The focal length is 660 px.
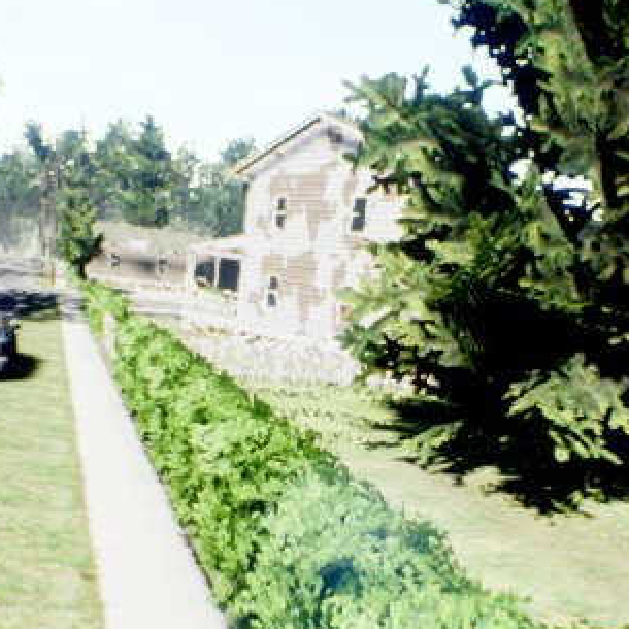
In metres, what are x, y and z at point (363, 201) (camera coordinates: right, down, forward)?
(2.23, -4.74, 30.63)

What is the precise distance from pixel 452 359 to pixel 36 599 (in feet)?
27.4

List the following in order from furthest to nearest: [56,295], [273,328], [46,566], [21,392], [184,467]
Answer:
[56,295]
[273,328]
[21,392]
[184,467]
[46,566]

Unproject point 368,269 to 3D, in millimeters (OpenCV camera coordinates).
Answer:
(2119, -1539, 26518)

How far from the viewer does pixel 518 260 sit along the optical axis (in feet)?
36.0

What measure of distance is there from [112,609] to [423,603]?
154 inches

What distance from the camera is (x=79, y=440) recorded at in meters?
12.1

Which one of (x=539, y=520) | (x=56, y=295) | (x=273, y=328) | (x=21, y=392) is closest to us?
(x=539, y=520)

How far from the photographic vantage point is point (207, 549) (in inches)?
283

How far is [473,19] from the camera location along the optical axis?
543 inches

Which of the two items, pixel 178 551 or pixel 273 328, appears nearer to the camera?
pixel 178 551

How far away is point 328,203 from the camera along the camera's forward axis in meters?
28.5

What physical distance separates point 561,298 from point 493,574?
15.9 feet

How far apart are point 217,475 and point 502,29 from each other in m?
10.1

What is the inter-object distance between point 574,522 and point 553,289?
13.1 feet

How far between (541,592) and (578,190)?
301 inches

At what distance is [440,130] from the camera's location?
1195cm

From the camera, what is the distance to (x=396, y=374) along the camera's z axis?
1496cm

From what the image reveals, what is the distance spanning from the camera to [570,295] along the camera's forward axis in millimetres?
11128

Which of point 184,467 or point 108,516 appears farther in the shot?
point 184,467

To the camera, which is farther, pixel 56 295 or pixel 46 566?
pixel 56 295

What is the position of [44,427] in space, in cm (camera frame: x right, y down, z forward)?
(-522, 228, 1260)

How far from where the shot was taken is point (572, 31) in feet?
33.0
